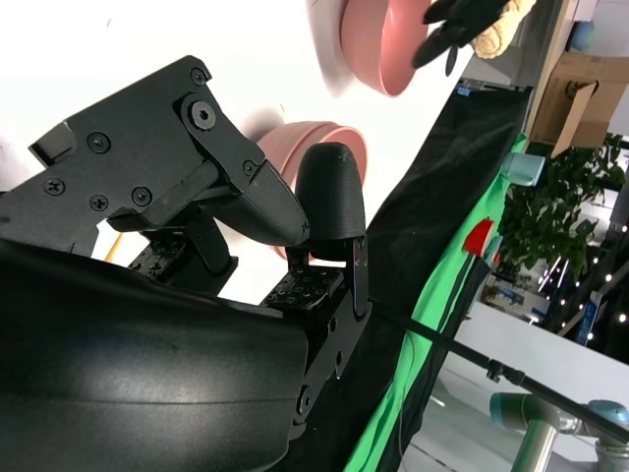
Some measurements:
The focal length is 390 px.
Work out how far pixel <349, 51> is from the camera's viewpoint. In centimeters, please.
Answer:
That's 36.5cm.
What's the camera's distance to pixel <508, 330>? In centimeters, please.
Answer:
About 156.0cm.
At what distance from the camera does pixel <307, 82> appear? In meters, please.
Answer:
Pixel <307, 82> sits about 0.363m away.
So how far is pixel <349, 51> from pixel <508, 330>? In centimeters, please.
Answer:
Straight line: 151.2cm.
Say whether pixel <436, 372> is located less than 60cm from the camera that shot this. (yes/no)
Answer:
No.
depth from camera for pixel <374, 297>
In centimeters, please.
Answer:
Roughly 80.1cm from the viewpoint.
